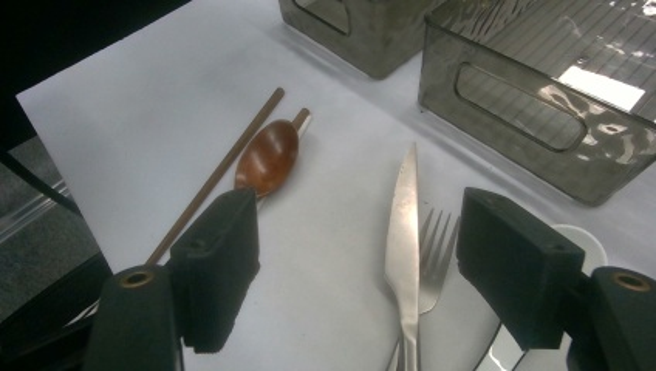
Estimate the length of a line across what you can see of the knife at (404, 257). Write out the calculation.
Actual size: about 1.9 cm
Opposite edges: (386, 257), (418, 257)
Size in pixels = 418 - 386 = 32 px
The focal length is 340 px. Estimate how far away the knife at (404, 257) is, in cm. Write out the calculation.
Depth = focal length * actual size / size in pixels = 340 * 1.9 / 32 = 20.2 cm
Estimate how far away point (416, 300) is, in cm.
19.3
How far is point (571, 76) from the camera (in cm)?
27.5
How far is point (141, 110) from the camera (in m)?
0.326
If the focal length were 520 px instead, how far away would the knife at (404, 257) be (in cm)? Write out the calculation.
Depth = focal length * actual size / size in pixels = 520 * 1.9 / 32 = 30.9 cm
